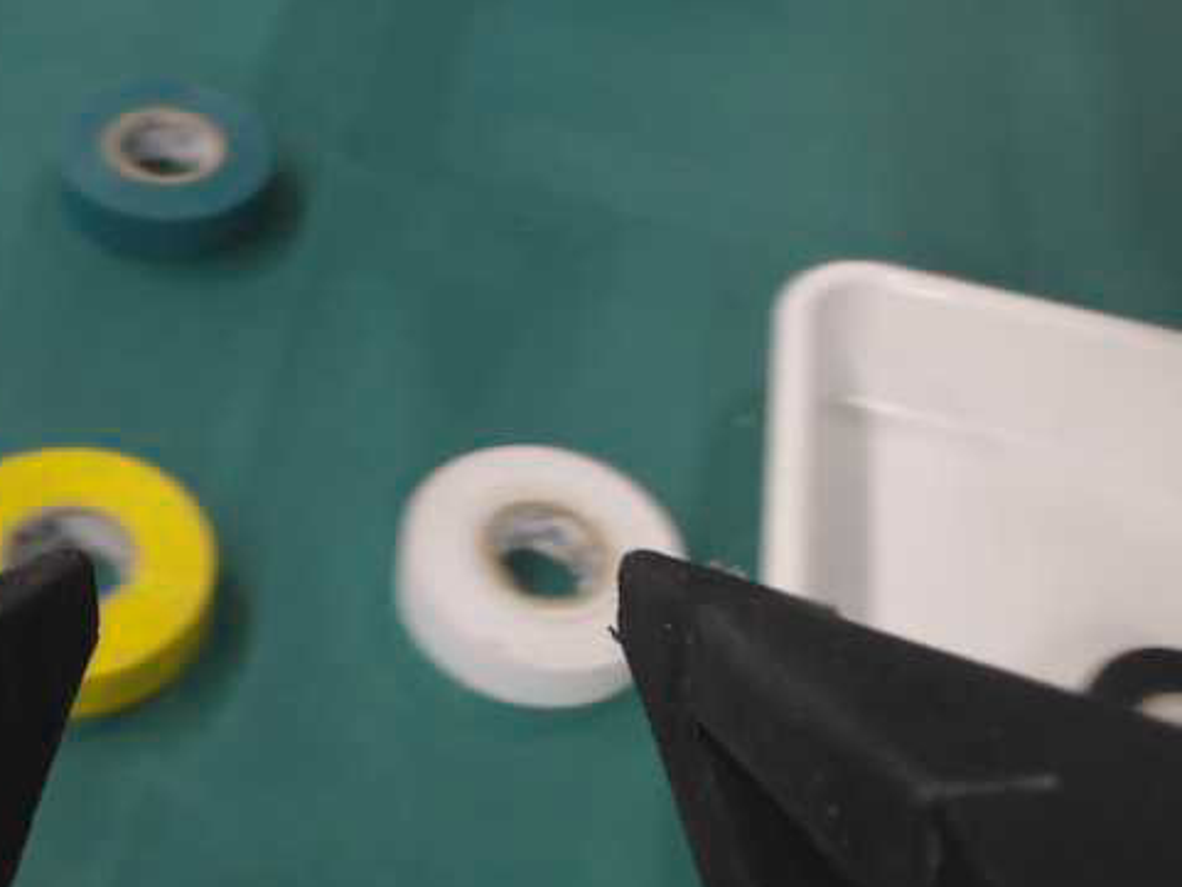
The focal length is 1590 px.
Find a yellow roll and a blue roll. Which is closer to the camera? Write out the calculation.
Yellow roll: pixel (158, 610), depth ≈ 40.5 cm
Blue roll: pixel (168, 163), depth ≈ 52.6 cm
Depths: 40.5 < 52.6
Closer to the camera: yellow roll
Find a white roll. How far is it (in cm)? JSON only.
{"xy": [524, 647], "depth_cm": 41.3}
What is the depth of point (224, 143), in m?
0.524
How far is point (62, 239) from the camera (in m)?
0.509
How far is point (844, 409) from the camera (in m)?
0.501
